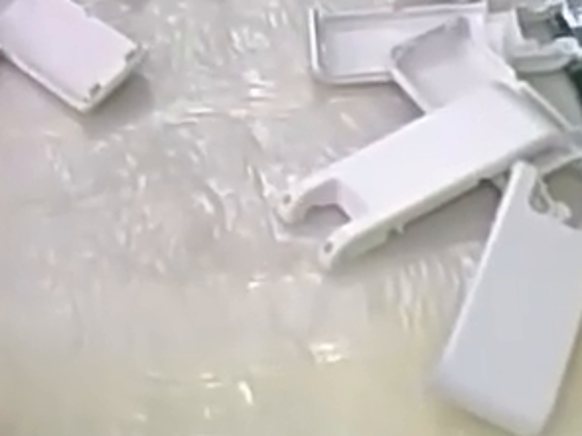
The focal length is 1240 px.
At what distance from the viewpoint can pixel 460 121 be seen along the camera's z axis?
0.49 m

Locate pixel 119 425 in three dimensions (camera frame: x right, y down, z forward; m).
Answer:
(-0.059, 0.072, 0.425)

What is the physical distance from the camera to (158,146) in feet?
1.69

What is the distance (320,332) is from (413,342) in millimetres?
32

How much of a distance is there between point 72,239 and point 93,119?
0.07 m

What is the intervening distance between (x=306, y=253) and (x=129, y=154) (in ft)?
0.30

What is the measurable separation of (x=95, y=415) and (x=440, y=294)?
13.4 centimetres

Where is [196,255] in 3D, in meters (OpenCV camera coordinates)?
(-0.036, 0.014, 0.475)

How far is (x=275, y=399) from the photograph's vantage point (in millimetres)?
434

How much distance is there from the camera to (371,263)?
18.47 inches

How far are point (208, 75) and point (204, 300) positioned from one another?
0.12 metres

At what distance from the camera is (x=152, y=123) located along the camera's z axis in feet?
1.71

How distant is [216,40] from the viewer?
546mm

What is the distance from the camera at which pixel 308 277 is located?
0.47m

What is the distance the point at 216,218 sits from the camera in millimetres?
488

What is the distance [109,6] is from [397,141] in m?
0.16

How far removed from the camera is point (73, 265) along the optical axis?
470mm

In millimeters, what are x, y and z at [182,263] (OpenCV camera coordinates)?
(-41, 17, 472)
